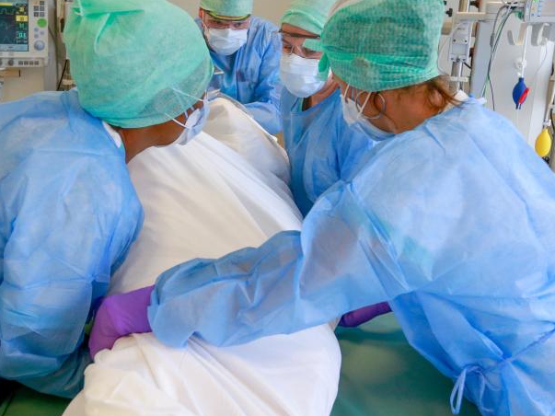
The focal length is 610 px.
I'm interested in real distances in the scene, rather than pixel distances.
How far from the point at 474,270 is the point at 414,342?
0.29m

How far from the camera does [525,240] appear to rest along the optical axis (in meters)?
1.06

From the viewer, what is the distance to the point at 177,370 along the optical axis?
39.7 inches

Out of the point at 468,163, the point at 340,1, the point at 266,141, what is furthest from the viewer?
the point at 266,141

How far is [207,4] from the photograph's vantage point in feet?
8.34

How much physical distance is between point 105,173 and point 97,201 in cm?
6

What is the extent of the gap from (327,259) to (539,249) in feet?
1.22

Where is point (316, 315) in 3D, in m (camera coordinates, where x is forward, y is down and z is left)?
(1.03, 0.17, -0.06)

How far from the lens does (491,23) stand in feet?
6.91

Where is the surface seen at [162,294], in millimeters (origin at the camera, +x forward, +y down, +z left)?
(1058, 149, 199)

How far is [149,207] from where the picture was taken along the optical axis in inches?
55.2

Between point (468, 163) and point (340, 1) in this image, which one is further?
point (340, 1)

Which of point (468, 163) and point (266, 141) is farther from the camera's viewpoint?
point (266, 141)

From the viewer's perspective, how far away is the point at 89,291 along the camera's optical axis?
115cm

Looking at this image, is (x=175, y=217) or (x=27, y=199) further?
(x=175, y=217)

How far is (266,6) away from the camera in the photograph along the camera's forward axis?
354 cm

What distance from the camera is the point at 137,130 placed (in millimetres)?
1308

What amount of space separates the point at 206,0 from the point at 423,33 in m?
1.60

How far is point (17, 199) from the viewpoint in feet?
3.50

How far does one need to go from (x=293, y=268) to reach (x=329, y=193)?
137mm

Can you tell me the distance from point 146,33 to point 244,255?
0.46 meters

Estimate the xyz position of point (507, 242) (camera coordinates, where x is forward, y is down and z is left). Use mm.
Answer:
(1044, 55, -375)

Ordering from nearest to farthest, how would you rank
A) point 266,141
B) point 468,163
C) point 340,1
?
1. point 468,163
2. point 340,1
3. point 266,141
